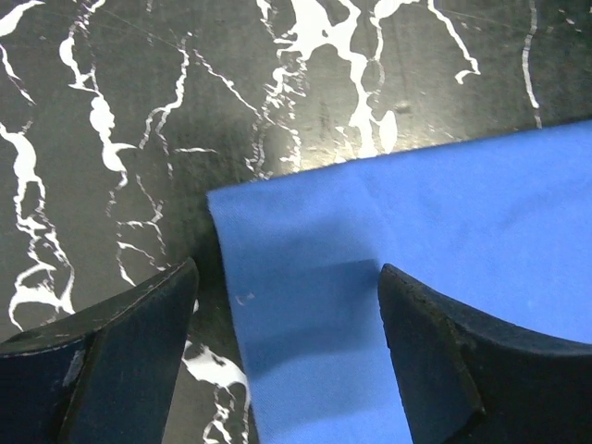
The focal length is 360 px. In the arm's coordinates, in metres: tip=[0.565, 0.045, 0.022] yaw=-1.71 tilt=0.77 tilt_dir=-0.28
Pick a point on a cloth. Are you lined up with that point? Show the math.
Cloth: pixel (486, 219)
Where the gripper would land if it went straight down: (284, 269)
Error right in the picture ≈ 0.088 m
Error up in the picture ≈ 0.020 m
Picture right, in the arm's axes = (cos(yaw), sin(yaw)) = (cos(-1.71), sin(-1.71)) = (-0.139, -0.990)
Picture up, in the arm's axes = (-sin(yaw), cos(yaw)) = (0.990, -0.139)
Move = error right × picture right + error up × picture up = 0.088 × (-0.139, -0.990) + 0.020 × (0.990, -0.139) = (0.008, -0.090) m
New position = tip + move = (0.565, 0.045) + (0.008, -0.090) = (0.573, -0.045) m
Distance to move = √(0.008² + (-0.090)²) = 0.090 m
Lined up (within 0.02 m)? 0.090 ≥ 0.02, so no
